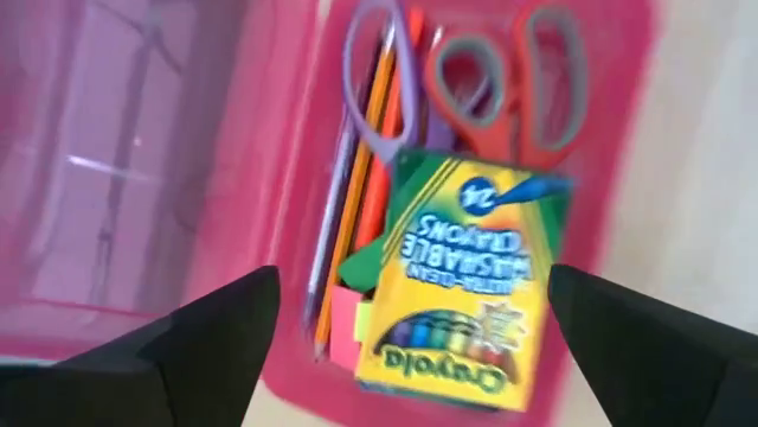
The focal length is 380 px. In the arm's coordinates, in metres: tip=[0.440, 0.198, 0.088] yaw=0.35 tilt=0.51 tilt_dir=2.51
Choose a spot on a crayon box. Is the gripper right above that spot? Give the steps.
Crayon box: pixel (468, 285)
Spot straight below the gripper: (441, 272)
Offset right in the image ≈ 0.010 m
Offset up in the image ≈ -0.006 m
Image right, in the arm's axes = (cos(yaw), sin(yaw)) = (cos(0.35), sin(0.35)) = (0.939, 0.343)
Image up, in the arm's axes = (-sin(yaw), cos(yaw)) = (-0.343, 0.939)
Move = offset right × image right + offset up × image up = 0.010 × (0.939, 0.343) + (-0.006) × (-0.343, 0.939) = (0.011, -0.002) m
Goal = tip + move = (0.440, 0.198) + (0.011, -0.002) = (0.451, 0.196) m
Length of the move = √(0.011² + (-0.002)²) = 0.011 m
Lined up (within 0.02 m)? 0.011 < 0.02, so yes
